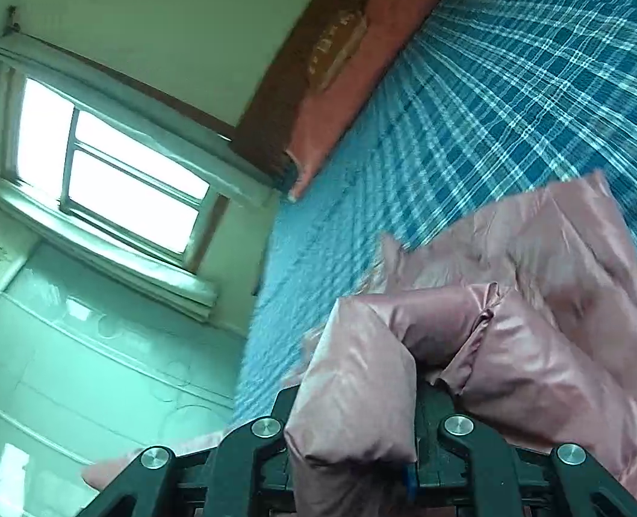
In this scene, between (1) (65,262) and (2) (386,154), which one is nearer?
(2) (386,154)

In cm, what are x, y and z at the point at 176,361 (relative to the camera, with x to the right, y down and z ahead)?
(-98.8, 69.0, 234.8)

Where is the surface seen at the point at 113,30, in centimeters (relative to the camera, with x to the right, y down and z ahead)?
(-112.1, -118.3, 146.2)

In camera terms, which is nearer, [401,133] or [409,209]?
[409,209]

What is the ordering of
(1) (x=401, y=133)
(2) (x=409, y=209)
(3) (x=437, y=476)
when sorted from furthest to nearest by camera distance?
(1) (x=401, y=133) > (2) (x=409, y=209) > (3) (x=437, y=476)

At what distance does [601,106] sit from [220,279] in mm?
2467

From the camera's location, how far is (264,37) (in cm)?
150.1

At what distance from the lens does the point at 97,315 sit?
220.5 cm

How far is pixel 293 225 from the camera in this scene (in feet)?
4.028

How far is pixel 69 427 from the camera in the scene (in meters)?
1.605

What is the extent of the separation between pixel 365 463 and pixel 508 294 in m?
0.068

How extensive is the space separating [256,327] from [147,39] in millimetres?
1559

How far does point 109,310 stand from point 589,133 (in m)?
2.707

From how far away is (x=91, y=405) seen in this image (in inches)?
70.17

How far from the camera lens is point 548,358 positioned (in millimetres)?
88

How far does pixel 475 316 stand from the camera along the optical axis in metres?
0.099

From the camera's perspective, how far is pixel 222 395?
2.366m

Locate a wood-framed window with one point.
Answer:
(117, 174)
